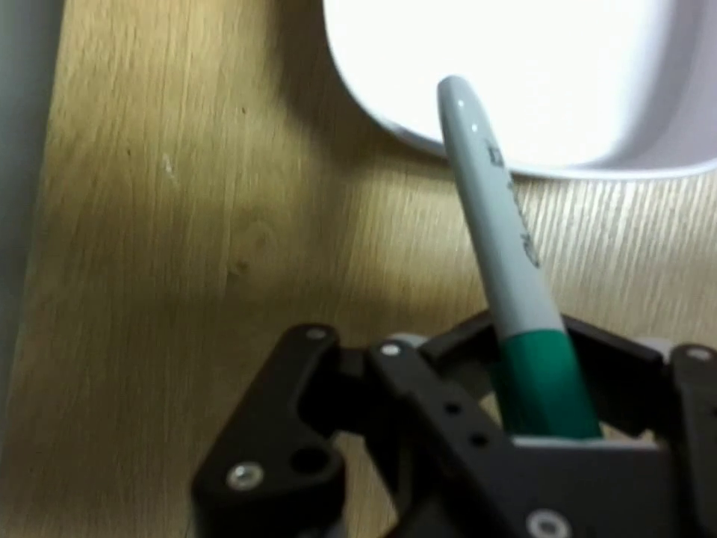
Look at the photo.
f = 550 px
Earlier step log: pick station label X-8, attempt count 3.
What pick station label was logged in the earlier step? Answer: The pick station label was X-8.
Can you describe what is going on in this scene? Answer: A black gripper is at the bottom of the view, with a grey and green marker between its jaws. The marker points toward a white container with rounded corners, which sits on a wood-grain surface.
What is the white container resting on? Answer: A wooden surface.
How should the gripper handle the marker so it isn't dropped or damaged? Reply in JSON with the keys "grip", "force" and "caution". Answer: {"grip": "hold it across its barrel with a jaw on each side", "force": "light but firm", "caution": "keep it from rolling or slipping, and don't squeeze hard enough to crack the plastic"}
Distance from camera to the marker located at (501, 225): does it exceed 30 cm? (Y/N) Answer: N.
